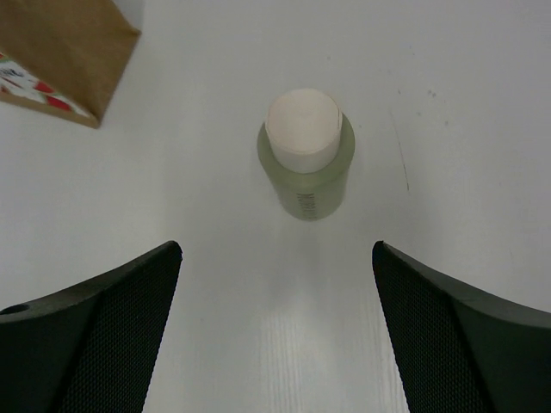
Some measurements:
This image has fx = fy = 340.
Does the white cap measure wider than 10 centimetres across?
Answer: no
Looking at this photo, what's the depth of the bottle? A rough figure will do. Write numbers in words.
Answer: twenty centimetres
closer to camera: the canvas bag or the white cap?
Answer: the white cap
The bottle @ (x=306, y=142) and the canvas bag @ (x=65, y=49): distance? A rough figure will do. Write numbers in words.
Answer: thirty centimetres
